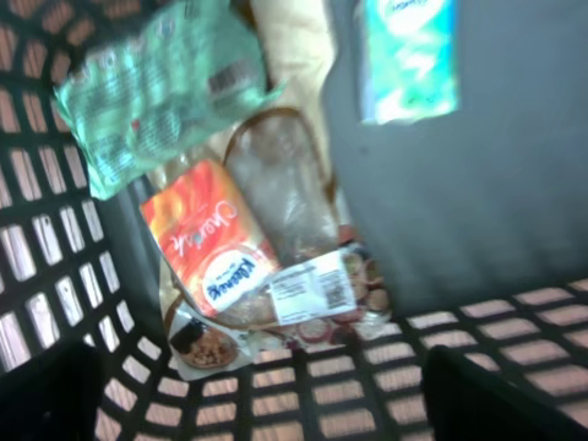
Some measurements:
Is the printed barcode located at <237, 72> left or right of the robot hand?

Left

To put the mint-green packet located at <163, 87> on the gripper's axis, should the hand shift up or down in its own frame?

Up

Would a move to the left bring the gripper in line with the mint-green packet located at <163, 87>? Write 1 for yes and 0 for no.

1

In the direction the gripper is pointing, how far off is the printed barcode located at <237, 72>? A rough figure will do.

0.15 m

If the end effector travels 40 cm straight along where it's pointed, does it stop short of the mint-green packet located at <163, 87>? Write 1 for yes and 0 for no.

0

